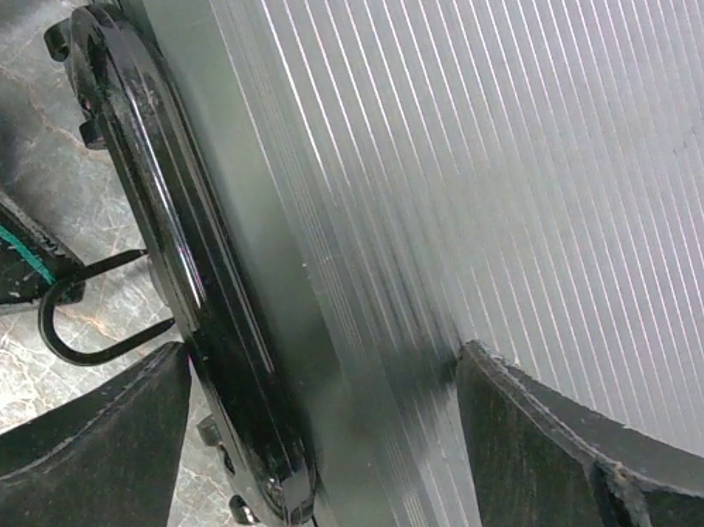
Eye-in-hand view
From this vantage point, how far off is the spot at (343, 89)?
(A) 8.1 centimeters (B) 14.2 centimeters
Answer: (B)
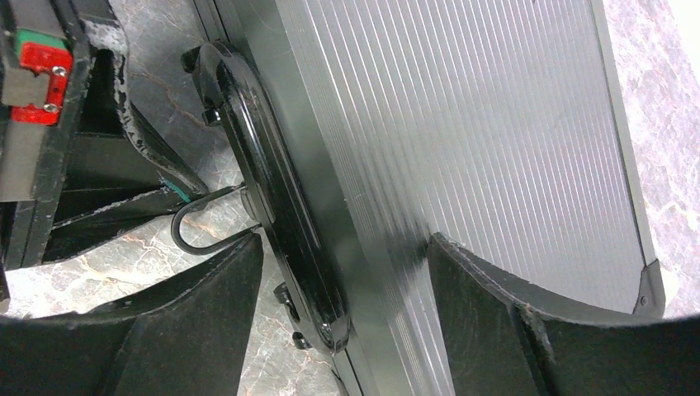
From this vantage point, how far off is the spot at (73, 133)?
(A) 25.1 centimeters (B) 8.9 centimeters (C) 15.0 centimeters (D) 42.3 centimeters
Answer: (B)
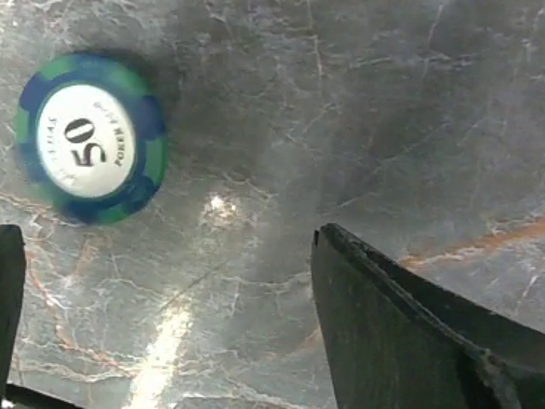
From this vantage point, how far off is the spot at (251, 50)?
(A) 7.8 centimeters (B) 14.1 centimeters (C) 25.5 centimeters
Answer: (B)
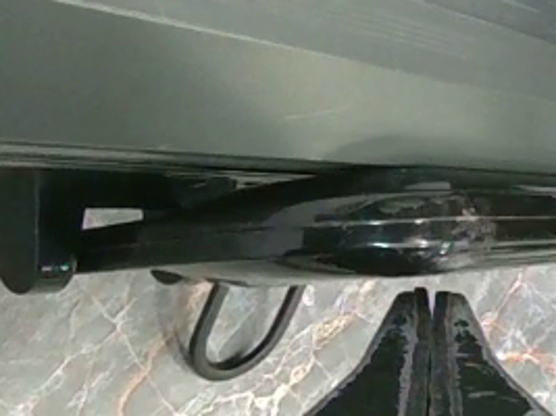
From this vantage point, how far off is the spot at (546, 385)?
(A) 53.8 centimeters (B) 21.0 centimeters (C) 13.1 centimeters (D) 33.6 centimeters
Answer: (D)
